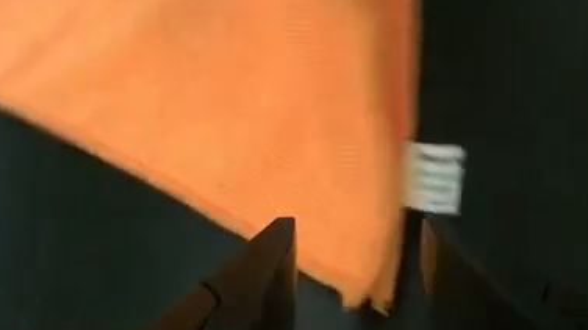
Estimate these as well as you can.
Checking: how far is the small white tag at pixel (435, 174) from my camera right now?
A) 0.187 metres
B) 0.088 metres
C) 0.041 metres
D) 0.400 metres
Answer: A) 0.187 metres
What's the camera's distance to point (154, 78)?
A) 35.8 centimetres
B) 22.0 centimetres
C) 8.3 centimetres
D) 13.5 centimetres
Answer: B) 22.0 centimetres
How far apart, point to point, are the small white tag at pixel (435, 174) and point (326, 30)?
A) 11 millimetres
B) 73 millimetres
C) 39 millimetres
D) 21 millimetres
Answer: B) 73 millimetres
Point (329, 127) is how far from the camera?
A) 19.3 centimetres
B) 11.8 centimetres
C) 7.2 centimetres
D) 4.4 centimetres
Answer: A) 19.3 centimetres
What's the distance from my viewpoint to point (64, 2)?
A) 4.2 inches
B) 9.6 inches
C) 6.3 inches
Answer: B) 9.6 inches
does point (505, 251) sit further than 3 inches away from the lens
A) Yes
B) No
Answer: A) Yes
